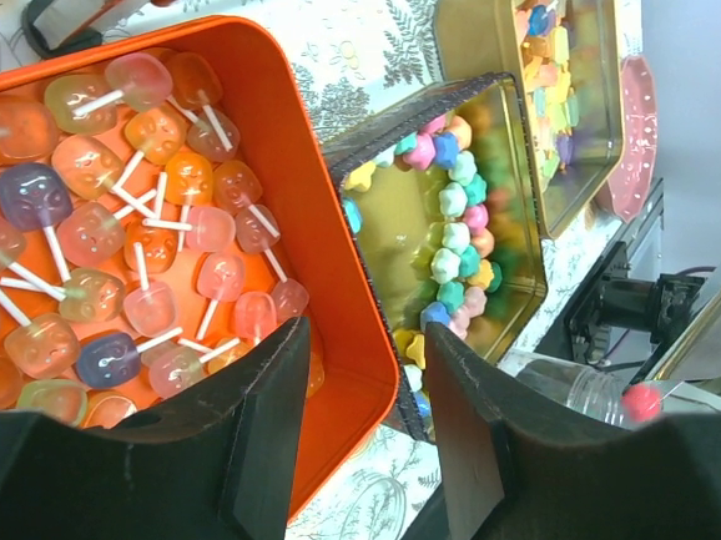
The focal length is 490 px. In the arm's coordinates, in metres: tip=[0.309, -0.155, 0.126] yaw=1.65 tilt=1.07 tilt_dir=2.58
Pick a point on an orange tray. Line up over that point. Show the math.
Orange tray: pixel (262, 101)
Spot straight below the gripper: (200, 296)
Error right in the image ≈ 0.010 m
Error up in the image ≈ 0.080 m
Image right, in the arm's axes = (cos(yaw), sin(yaw)) = (cos(1.65), sin(1.65)) = (-0.079, 0.997)
Image up, in the arm's axes = (-sin(yaw), cos(yaw)) = (-0.997, -0.079)
Move = error right × image right + error up × image up = 0.010 × (-0.079, 0.997) + 0.080 × (-0.997, -0.079) = (-0.081, 0.004) m
New position = tip + move = (0.309, -0.155) + (-0.081, 0.004) = (0.228, -0.151) m
Distance to move = √((-0.081)² + 0.004²) = 0.081 m
Lined up to begin with (within 0.02 m)? 0.081 ≥ 0.02, so no
